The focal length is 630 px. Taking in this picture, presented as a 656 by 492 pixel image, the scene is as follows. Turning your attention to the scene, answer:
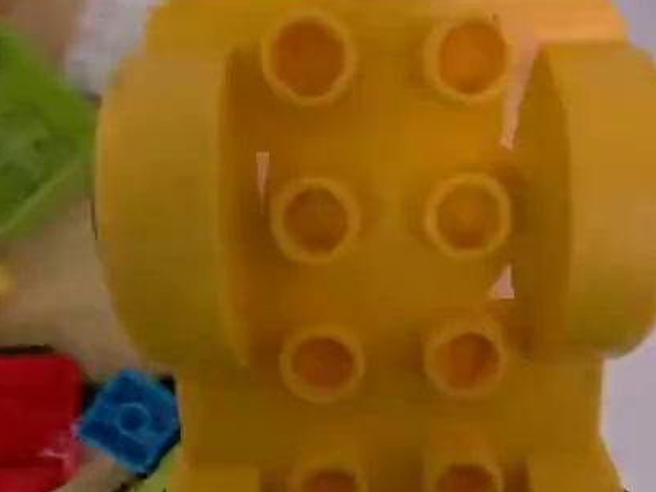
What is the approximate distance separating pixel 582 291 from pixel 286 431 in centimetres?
3.9

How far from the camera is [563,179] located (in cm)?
6.3

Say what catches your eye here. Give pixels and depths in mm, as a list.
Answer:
- yellow wheeled chassis [389, 276]: 73 mm

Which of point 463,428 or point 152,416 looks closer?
point 463,428

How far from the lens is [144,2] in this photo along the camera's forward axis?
302 mm

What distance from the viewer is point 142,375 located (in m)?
0.261

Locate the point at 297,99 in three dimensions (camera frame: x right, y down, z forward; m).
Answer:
(-0.003, -0.016, 0.069)

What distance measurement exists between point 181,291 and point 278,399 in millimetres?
19

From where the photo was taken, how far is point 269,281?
0.242 feet

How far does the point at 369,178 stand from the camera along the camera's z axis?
7.2 cm

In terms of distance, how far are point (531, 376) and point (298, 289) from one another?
30 mm

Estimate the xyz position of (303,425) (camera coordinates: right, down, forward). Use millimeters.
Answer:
(-3, 22, 76)

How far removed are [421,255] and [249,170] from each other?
0.071 ft

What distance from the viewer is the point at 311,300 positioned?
0.243 ft

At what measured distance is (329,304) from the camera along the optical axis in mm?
74

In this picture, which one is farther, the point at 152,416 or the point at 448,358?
the point at 152,416

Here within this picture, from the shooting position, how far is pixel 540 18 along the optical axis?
7.3 cm
